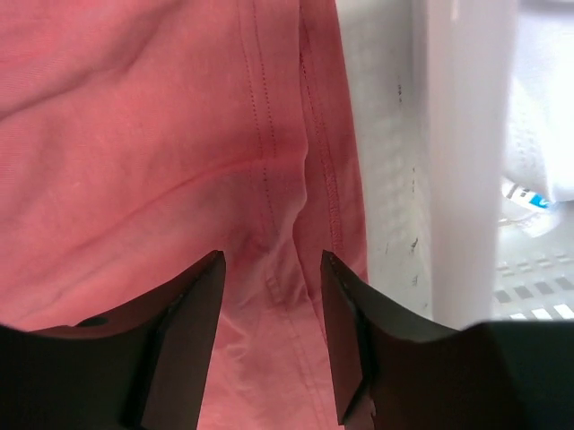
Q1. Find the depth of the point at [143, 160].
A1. 15.5 centimetres

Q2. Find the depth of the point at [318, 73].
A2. 14.8 centimetres

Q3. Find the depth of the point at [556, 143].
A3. 10.7 centimetres

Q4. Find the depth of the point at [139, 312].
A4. 8.1 centimetres

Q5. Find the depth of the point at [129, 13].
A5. 13.0 centimetres

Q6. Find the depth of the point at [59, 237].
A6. 16.5 centimetres

